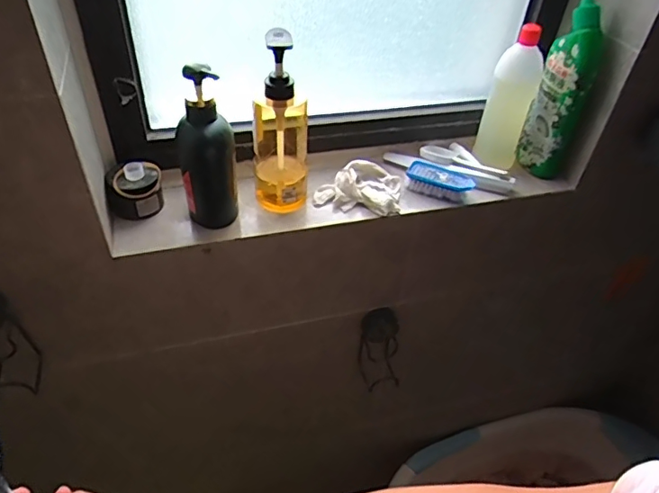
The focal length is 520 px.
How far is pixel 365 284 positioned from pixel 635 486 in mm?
545

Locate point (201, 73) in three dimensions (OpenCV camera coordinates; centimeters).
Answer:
(-13.7, -18.5, 55.7)

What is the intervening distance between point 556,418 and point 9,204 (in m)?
1.26

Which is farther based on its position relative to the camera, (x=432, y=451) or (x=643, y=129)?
(x=432, y=451)

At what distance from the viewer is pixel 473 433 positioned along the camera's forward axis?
129.3cm

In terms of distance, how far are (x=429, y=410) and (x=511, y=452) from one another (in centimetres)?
32.5

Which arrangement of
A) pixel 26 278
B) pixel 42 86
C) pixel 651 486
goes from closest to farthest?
pixel 651 486, pixel 42 86, pixel 26 278

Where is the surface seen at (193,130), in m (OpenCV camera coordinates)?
(-0.155, -0.132, 0.594)

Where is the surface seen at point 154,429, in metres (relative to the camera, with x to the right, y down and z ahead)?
(-0.334, 0.349, 0.995)

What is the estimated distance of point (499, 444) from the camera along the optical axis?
4.316 ft

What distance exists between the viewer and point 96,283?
25.31 inches

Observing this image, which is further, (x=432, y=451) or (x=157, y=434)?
(x=432, y=451)

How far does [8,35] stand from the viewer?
1.423 feet

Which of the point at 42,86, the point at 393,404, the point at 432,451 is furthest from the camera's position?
the point at 432,451

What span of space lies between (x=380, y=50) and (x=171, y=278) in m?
0.42

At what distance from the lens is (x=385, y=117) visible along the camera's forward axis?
773 millimetres

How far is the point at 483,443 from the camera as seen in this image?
4.286ft

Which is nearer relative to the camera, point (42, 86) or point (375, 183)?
point (42, 86)

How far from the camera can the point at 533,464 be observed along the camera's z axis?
1360mm

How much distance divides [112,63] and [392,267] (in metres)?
0.46

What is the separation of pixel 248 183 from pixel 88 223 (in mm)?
226

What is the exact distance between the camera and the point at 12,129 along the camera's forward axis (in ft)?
1.59

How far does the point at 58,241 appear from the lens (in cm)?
58.3
